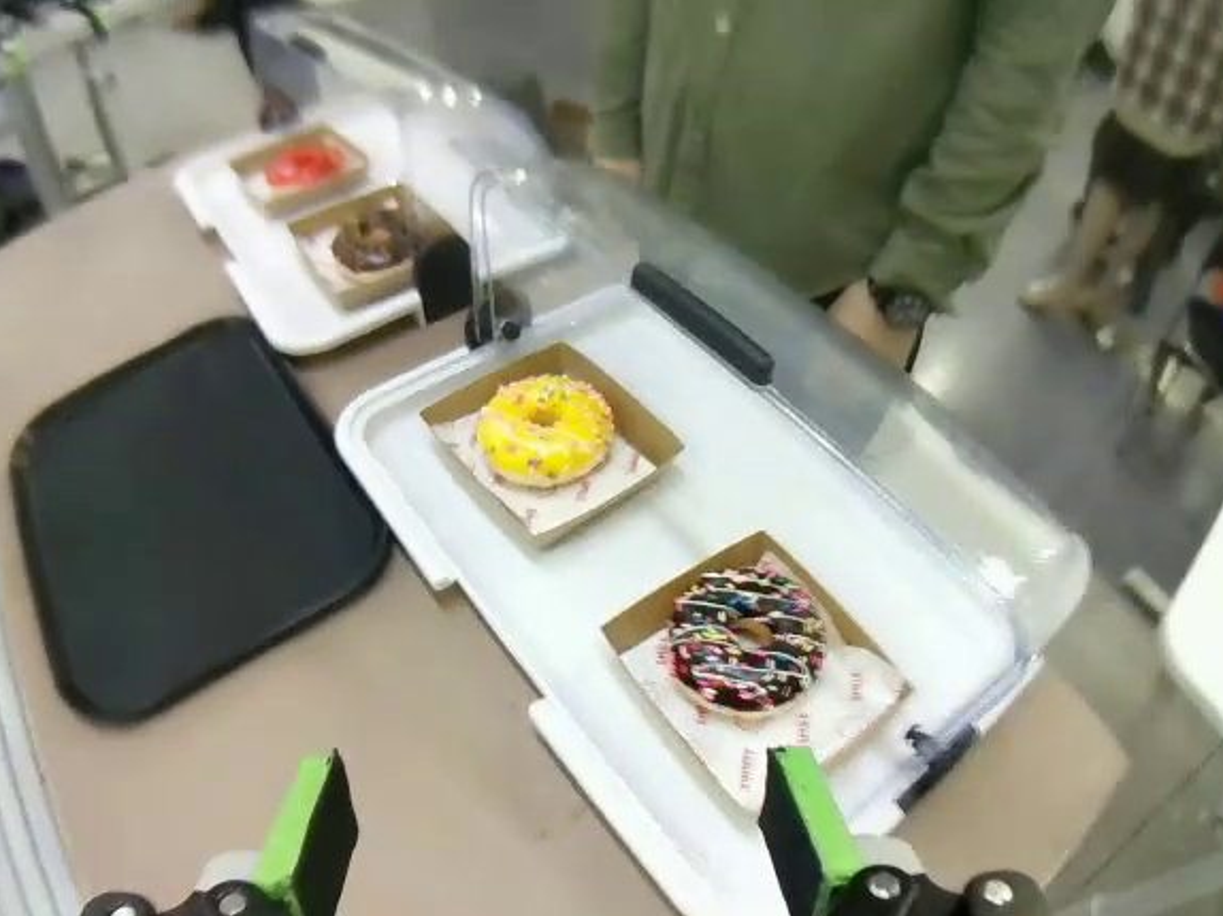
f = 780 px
Input: In the picture, would the cardboard square at (x=857, y=691) be moved right or left to get to the black tray at (x=224, y=567)?
Output: Left.
Input: Is the cardboard square at (x=857, y=691) narrow enough for gripper fingers that max out at 0.05m? True or false?
Output: False.
Input: Looking at the picture, would you say the donut at (x=748, y=678) is left or right of the black tray at (x=224, y=567)?
Output: Right.
